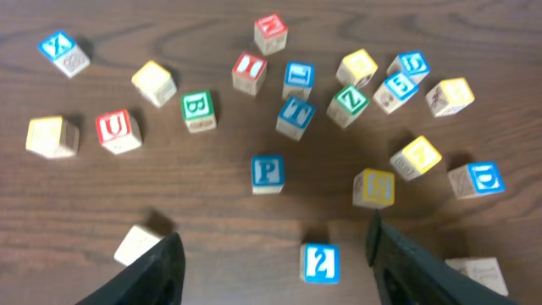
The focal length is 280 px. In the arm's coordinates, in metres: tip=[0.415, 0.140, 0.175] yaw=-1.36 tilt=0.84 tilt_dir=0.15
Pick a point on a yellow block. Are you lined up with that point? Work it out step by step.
Yellow block: pixel (420, 152)
Where the gripper would land if it went straight down: (256, 262)
Offset right in the image ≈ 0.162 m
Offset up in the image ≈ 0.102 m
Image right, in the arm's axes = (cos(yaw), sin(yaw)) = (cos(-1.36), sin(-1.36)) = (0.209, -0.978)
Image up, in the arm's axes = (-sin(yaw), cos(yaw)) = (0.978, 0.209)
Move = offset right * image right + offset up * image up = 0.162 * (0.209, -0.978) + 0.102 * (0.978, 0.209) = (0.134, -0.137) m
New position = tip + move = (0.415, 0.140) + (0.134, -0.137) = (0.549, 0.003) m
Length of the move = sqrt(0.134^2 + (-0.137)^2) = 0.192 m
Lined up (within 0.02 m)? 0.192 >= 0.02, so no
